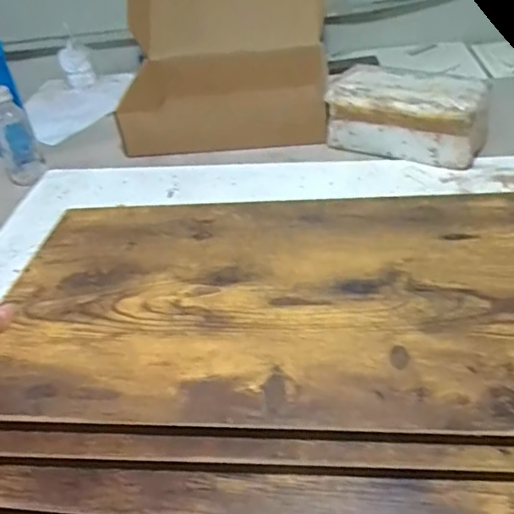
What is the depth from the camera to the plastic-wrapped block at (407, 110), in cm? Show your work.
Edges: (325, 102), (488, 125)
Physical size across the view ~ 25.9 cm
Apparent size = sqrt((488 - 325)**2 + (125 - 102)**2) = 165 px
Focal length ~ 530 px
Distance from the camera = focal length * physical size / apparent size = 530 * 25.9 / 165 = 83.2 cm
